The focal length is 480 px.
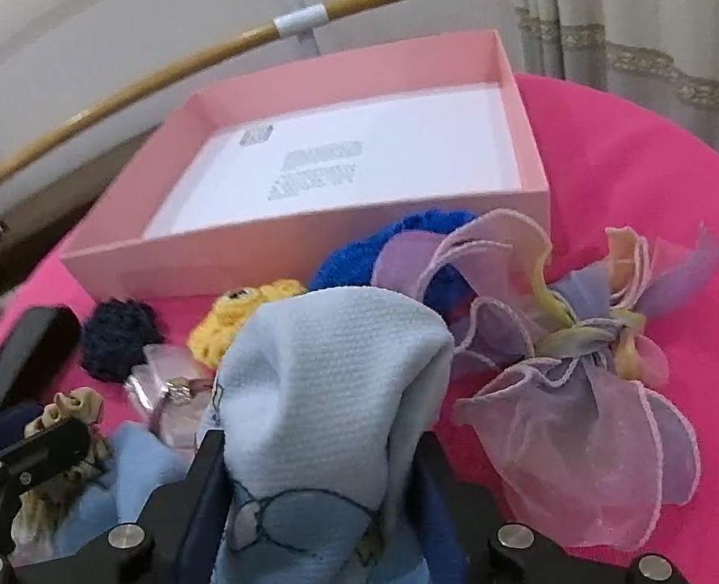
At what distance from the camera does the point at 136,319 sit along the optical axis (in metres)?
0.243

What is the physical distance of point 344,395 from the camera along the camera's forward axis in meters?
0.099

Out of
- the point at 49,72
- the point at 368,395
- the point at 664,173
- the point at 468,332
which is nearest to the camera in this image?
the point at 368,395

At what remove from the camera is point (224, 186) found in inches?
14.06

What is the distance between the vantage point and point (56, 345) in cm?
26.2

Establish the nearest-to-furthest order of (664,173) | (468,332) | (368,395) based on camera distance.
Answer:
(368,395) → (468,332) → (664,173)

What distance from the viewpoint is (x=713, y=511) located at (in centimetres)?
12.3

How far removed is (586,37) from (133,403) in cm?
140.4

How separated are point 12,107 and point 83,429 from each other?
157.6 centimetres

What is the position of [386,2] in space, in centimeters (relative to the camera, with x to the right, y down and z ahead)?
(8.3, -74.1, 108.6)

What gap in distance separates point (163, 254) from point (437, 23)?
1.530 m

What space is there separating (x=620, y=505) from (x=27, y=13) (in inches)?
64.80

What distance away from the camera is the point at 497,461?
118 mm

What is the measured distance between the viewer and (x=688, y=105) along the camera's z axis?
0.873 metres

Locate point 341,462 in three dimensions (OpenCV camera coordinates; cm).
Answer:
(-0.3, 3.5, 9.5)

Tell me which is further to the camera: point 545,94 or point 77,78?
point 77,78

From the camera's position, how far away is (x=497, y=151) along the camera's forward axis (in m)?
0.296

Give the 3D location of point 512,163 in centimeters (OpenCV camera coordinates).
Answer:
(9.5, -8.0, 28.3)

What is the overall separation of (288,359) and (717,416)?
0.164 metres

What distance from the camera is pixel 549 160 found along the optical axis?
280 millimetres

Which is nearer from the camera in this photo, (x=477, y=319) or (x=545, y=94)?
(x=477, y=319)

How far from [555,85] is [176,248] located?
1.038 feet

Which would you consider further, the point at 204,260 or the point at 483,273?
the point at 204,260
